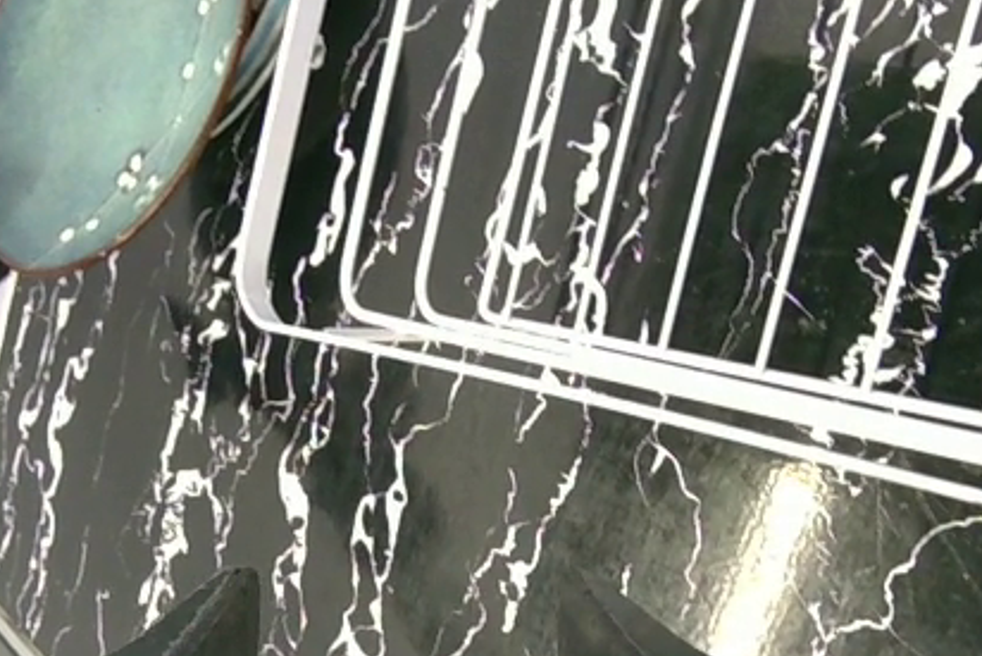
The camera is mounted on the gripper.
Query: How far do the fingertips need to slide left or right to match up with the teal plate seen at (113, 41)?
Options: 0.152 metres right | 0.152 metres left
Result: 0.152 metres left
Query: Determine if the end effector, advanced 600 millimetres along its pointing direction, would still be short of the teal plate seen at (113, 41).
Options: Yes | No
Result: No
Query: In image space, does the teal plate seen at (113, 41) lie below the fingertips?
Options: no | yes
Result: no
